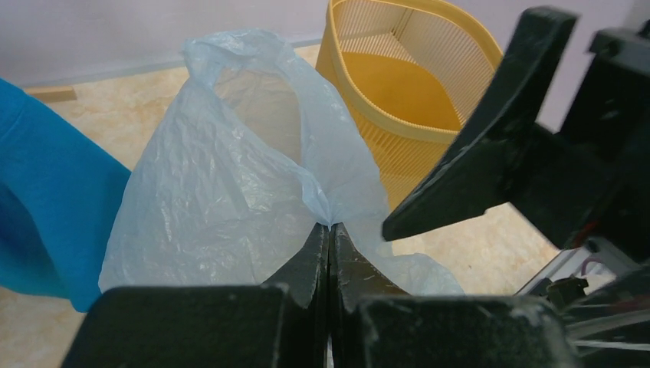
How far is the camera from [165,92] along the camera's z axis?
62.1 cm

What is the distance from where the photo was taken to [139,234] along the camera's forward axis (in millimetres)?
197

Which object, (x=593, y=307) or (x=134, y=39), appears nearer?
(x=593, y=307)

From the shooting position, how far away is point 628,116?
12.5 cm

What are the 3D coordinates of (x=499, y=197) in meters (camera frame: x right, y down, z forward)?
(0.092, 0.007, 0.179)

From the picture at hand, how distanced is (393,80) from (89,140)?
1.563 feet

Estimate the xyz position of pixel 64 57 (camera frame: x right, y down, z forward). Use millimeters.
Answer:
(-459, -219, 565)

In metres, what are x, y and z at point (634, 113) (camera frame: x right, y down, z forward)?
(0.114, -0.026, 0.123)

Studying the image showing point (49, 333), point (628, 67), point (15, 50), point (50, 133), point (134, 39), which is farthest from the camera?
point (134, 39)

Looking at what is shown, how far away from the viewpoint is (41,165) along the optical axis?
6.80 inches

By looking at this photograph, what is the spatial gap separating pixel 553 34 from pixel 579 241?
9.3 cm

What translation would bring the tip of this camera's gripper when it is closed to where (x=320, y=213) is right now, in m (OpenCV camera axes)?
(-0.005, -0.006, 0.005)

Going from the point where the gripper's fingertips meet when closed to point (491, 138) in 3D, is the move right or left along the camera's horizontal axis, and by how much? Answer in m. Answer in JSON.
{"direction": "right", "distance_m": 0.073}

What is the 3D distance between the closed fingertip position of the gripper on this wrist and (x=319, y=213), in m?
0.009

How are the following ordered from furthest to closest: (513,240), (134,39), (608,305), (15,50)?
1. (513,240)
2. (134,39)
3. (15,50)
4. (608,305)

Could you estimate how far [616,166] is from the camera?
0.128 m

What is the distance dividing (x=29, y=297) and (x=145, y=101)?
35.1 centimetres

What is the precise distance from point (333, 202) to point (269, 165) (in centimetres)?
5.1

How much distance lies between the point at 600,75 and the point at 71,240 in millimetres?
299

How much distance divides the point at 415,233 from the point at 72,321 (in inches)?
18.09

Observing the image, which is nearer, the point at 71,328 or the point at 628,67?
the point at 628,67

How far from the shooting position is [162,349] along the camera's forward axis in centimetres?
3.0

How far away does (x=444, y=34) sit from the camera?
0.498 metres

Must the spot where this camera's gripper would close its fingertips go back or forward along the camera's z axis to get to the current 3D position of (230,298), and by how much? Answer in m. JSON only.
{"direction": "back", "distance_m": 0.116}

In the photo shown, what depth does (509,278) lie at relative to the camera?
0.633 m

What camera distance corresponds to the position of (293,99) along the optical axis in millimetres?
215
